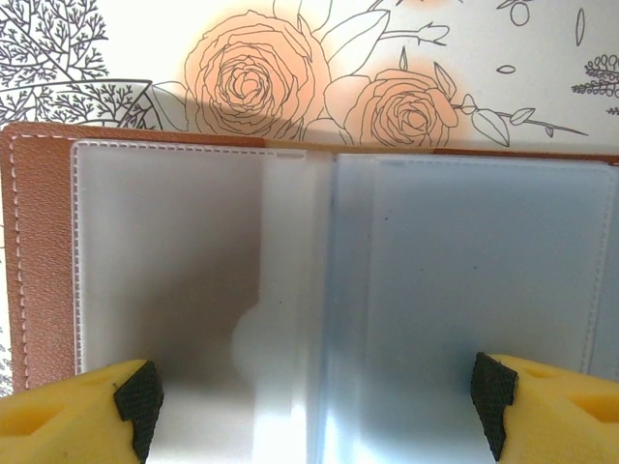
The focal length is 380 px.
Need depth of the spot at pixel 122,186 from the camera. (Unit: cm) Approx. 9 centimetres
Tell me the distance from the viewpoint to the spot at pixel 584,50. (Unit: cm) Approx. 9 centimetres
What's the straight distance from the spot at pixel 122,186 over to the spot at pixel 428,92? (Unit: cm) Approx. 8 centimetres
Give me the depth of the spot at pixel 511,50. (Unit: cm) Approx. 9 centimetres
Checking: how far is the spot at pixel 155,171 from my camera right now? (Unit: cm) Approx. 9 centimetres
